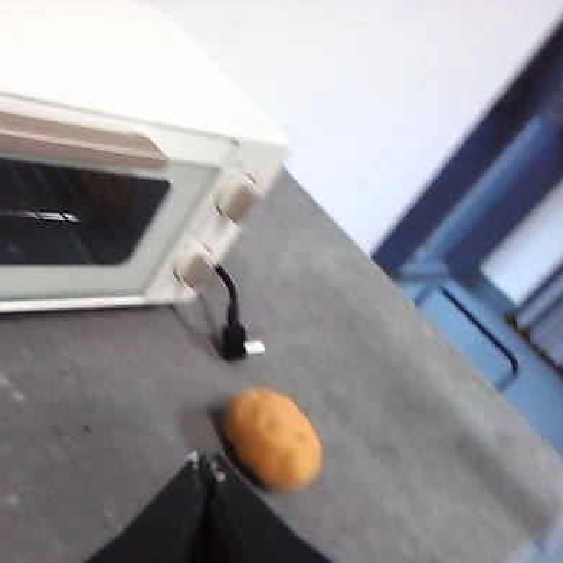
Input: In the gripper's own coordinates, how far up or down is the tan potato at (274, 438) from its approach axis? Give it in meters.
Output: Down: 0.175 m.
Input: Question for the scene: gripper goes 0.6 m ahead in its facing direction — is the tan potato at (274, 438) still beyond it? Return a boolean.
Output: False
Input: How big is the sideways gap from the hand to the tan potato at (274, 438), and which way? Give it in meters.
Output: Right: 0.051 m.
